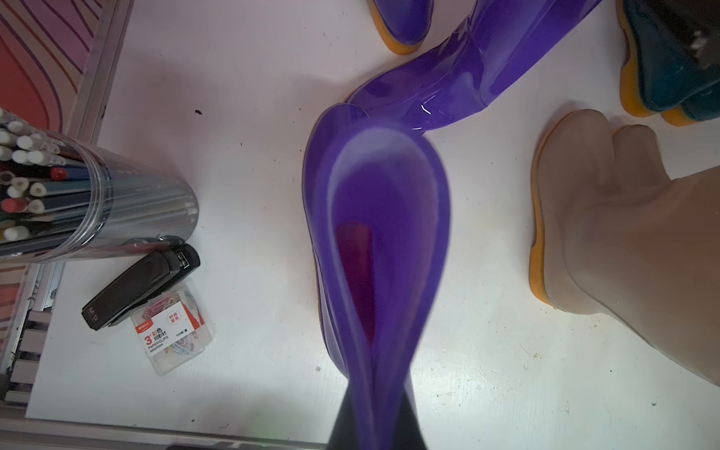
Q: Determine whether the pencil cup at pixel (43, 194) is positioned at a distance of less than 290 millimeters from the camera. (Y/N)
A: Y
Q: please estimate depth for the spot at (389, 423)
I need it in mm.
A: 69 millimeters
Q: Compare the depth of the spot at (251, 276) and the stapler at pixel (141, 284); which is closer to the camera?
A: the stapler at pixel (141, 284)
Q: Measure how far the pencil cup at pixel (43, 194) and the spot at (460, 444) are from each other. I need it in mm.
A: 437 millimeters
